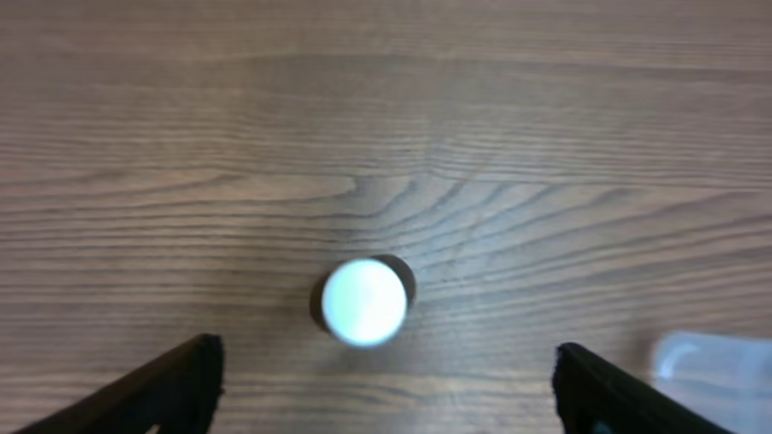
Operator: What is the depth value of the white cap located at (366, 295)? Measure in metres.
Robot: 0.138 metres.
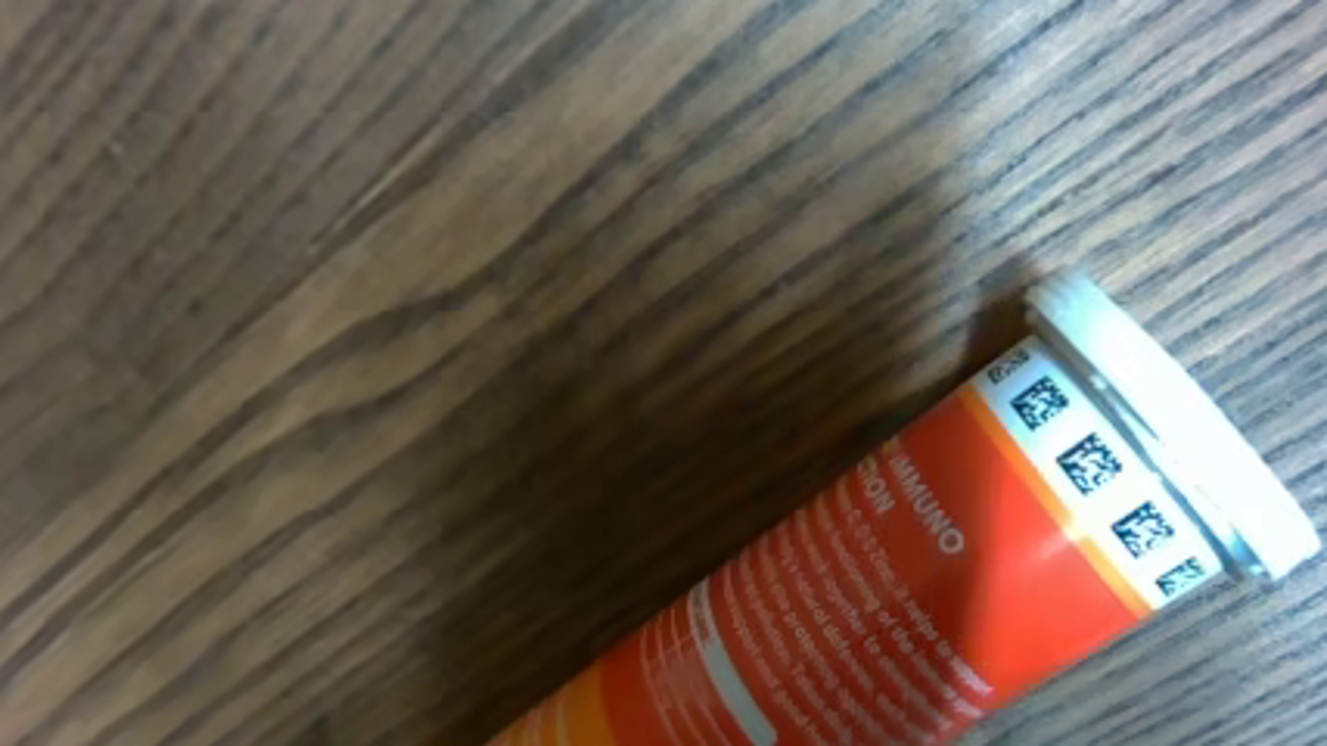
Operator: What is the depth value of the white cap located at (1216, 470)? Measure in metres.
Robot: 0.084 metres.
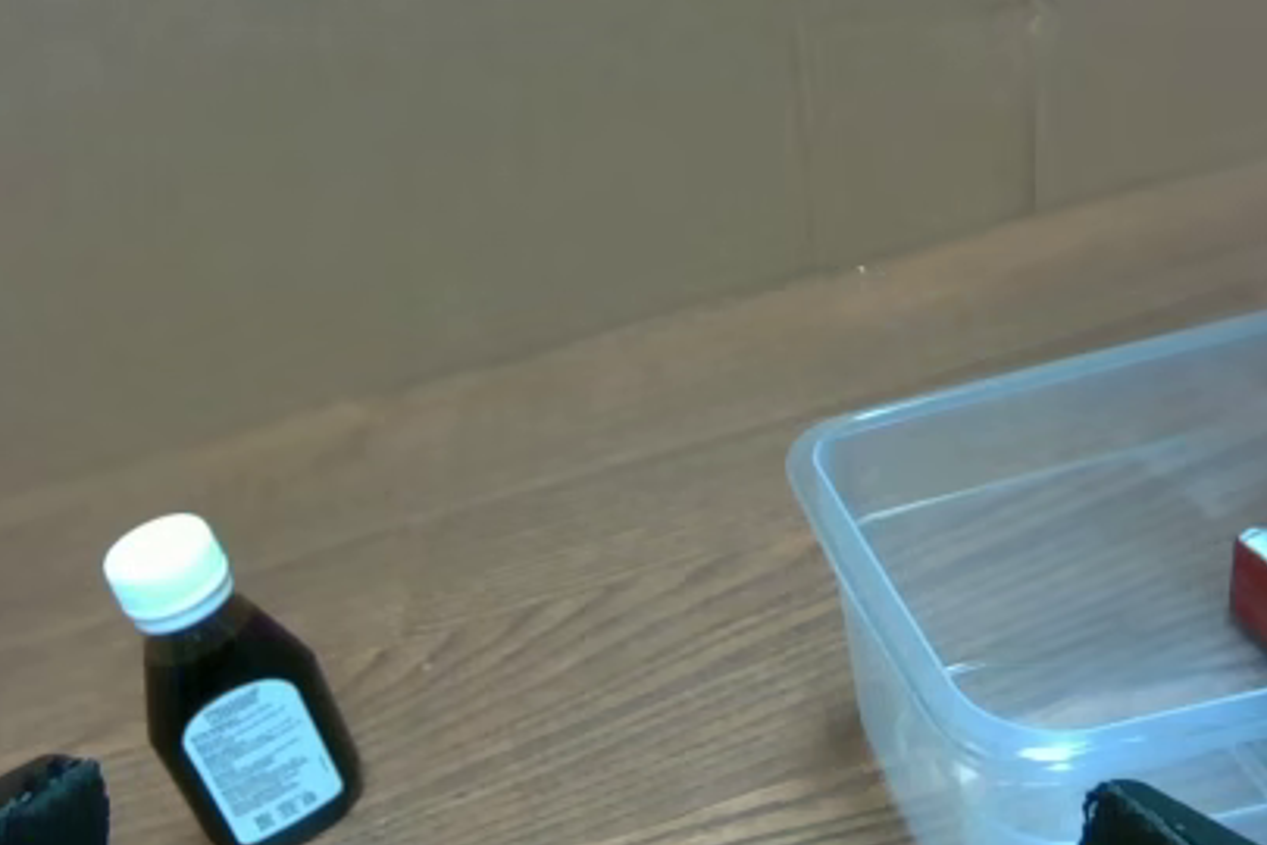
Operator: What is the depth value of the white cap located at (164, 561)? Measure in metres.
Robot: 0.276 metres.
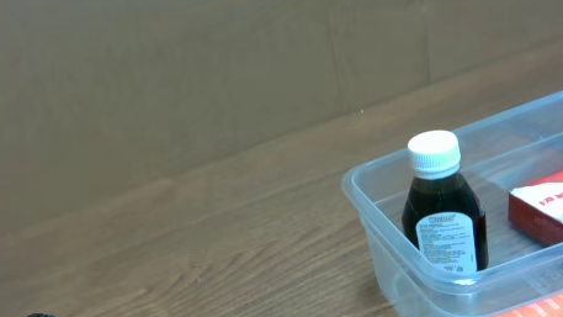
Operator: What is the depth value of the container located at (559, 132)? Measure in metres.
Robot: 0.309 metres.
